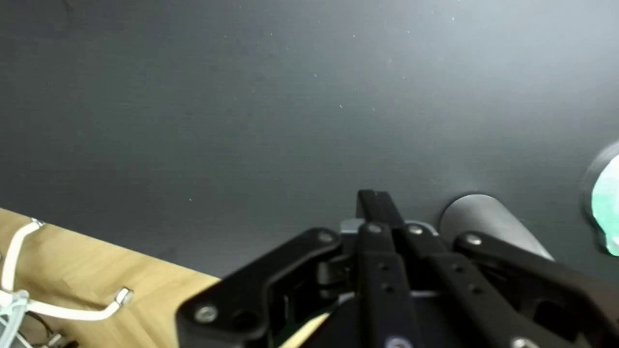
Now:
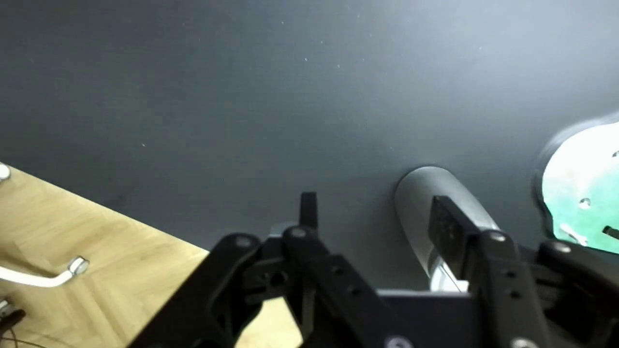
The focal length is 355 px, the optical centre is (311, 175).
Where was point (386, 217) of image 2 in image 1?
hidden
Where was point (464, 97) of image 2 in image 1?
[503, 125]
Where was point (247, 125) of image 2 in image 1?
[289, 172]
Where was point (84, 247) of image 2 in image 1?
[128, 278]
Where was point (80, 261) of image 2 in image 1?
[125, 291]
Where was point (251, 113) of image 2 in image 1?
[292, 160]
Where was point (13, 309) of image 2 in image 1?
[67, 341]
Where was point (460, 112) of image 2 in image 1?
[500, 140]
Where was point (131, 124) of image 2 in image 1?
[178, 181]
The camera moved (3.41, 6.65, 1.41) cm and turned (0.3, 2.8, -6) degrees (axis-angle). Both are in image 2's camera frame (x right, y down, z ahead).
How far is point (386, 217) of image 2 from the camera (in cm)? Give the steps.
In image 1: hidden, so can't triangulate
Depth ≈ 53.7 cm
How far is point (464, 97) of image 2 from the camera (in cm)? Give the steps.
In image 1: (503, 125)
Lens distortion: small
Without the rotation = (503, 125) rotated by (-0.3, -2.8, 6) degrees = (485, 147)
Shift in y = 147 - 97 = 50 px
Pixels from centre = 147 - 175 = -28 px
Depth = (focal length * move down - pixels from centre * move ahead) / shift = (355 * 6.65 - (-28) * 1.41) / 50 = (2360.75 - (-39.48)) / 50 = 2400.23 / 50 = 48.0 cm
